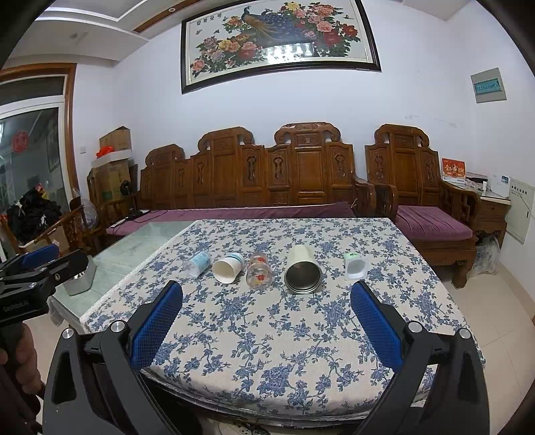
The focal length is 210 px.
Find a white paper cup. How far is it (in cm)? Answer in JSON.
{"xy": [225, 269], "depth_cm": 53.7}
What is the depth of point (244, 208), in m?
1.59
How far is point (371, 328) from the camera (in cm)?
8.3
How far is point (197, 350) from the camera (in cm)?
33.2
